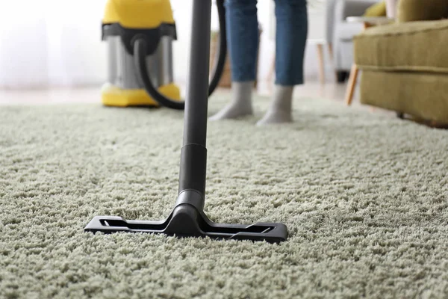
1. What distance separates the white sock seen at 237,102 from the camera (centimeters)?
It's about 201.3cm away.
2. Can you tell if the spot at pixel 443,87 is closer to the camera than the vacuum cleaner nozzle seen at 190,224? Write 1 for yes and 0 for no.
0
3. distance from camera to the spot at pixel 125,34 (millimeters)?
The camera is 2179mm from the spot at pixel 125,34.
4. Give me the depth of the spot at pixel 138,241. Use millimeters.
Looks like 1137mm.
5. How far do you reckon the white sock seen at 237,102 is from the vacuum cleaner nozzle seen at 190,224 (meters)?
0.909m or so.
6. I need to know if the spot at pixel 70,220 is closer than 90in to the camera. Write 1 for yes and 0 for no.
1
